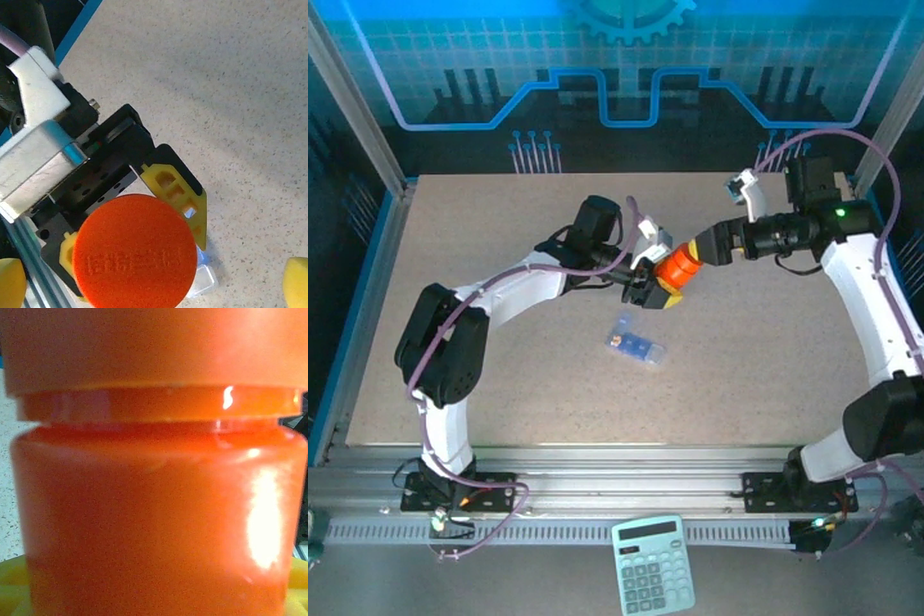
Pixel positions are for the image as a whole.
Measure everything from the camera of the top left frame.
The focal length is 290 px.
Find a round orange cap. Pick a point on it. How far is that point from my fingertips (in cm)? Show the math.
Where the fingertips would meet: at (153, 273), depth ≈ 9.3 cm
Round orange cap: at (135, 258), depth ≈ 11.3 cm
Ahead = object depth - fingertip depth = 11.3 - 9.3 = 2.0 cm
Right of the fingertips ≈ -0.7 cm
Down from the fingertips ≈ 0.2 cm
Distance = √(ahead² + right² + down²) = √(2.0² + (-0.7)² + 0.2²) = 2.1 cm
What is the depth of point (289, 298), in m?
0.090
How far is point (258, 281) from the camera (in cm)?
33.1
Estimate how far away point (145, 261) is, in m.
0.113
